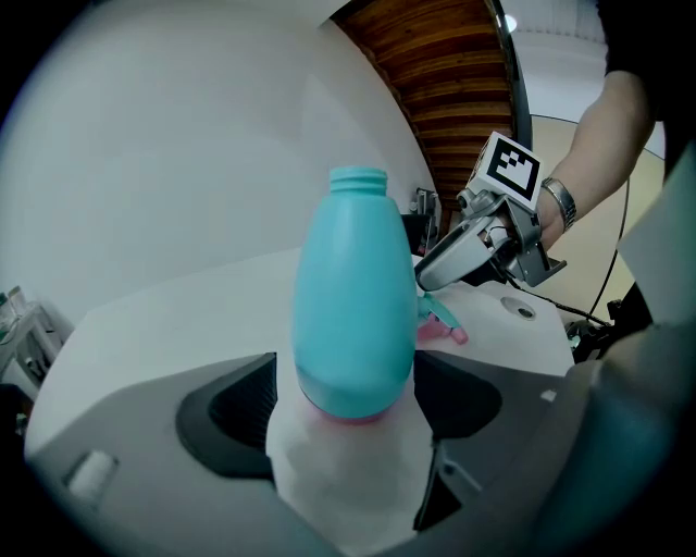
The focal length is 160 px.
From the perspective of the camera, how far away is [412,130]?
1.594m

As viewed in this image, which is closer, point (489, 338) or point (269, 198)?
point (489, 338)

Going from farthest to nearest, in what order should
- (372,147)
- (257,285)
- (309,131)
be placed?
(372,147) > (309,131) > (257,285)

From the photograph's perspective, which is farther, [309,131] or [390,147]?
[390,147]

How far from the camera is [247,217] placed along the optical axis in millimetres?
872

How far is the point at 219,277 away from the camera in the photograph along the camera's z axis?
289 mm

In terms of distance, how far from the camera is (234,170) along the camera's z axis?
2.367 ft

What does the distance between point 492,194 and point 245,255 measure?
1.144 metres

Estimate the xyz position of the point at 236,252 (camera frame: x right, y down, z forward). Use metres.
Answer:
(-0.691, -0.139, 0.898)

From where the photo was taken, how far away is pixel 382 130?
1.310 meters

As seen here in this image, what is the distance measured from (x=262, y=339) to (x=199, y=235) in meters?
0.972

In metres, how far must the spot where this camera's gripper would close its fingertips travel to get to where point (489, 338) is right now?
0.155

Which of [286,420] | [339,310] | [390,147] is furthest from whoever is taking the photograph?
[390,147]

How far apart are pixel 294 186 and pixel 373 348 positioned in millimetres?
1196

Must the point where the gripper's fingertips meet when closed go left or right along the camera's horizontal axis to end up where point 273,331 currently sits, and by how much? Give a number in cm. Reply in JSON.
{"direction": "left", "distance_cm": 9.2}

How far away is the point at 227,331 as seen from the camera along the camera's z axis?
16.3 cm

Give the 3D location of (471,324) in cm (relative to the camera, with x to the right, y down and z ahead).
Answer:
(14.9, 6.0, 16.5)

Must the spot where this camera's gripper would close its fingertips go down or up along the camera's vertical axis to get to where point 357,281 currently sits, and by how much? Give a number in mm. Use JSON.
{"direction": "up", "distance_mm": 51}

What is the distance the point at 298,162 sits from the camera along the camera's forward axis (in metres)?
0.957

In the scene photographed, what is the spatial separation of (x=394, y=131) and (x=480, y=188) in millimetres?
1990

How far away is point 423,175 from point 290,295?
2.698m

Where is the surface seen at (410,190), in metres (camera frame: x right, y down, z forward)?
(0.845, -1.137, 1.977)

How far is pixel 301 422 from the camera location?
0.083m

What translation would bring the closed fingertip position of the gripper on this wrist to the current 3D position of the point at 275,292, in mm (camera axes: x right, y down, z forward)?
(-125, -26, 141)

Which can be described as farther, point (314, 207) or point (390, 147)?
point (390, 147)

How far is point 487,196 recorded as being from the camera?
132 millimetres

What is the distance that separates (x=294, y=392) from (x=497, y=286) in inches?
14.78
